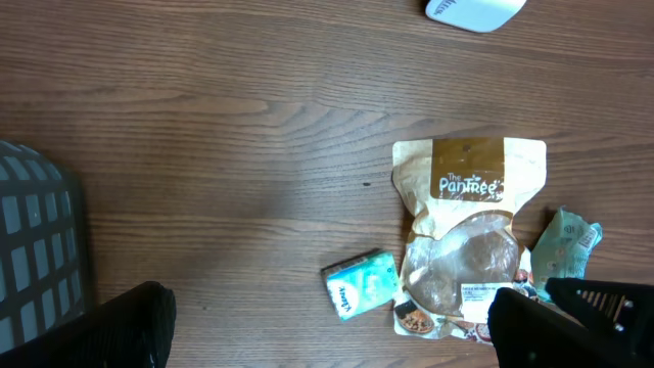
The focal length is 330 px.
The approach depth from the fingertips to the teal packet @ (x=362, y=281) is about 20 centimetres.
For the fingers to line up with the grey basket @ (x=46, y=295), the hand should shift 20 centimetres left.
To grasp the teal packet @ (x=362, y=281), the jaws have to slide right.
For the fingertips to be even with the grey basket @ (x=46, y=295), the arm must advance 10 centimetres.
